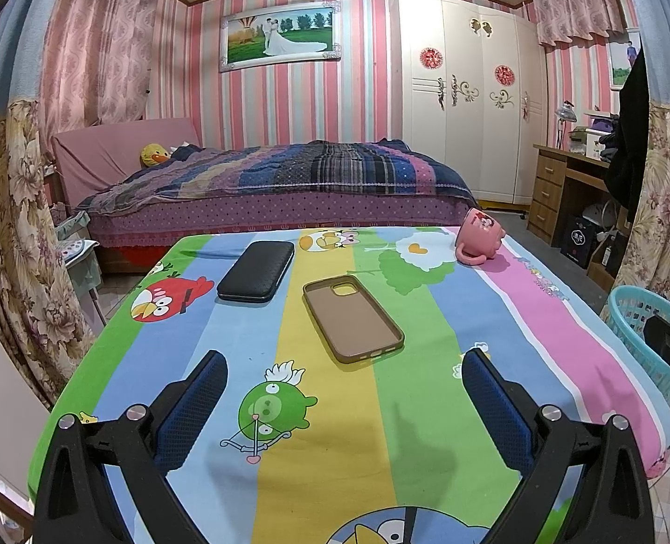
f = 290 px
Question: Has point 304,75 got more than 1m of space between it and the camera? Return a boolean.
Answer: true

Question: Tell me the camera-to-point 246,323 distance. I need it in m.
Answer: 0.33m

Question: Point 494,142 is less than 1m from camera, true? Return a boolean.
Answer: false

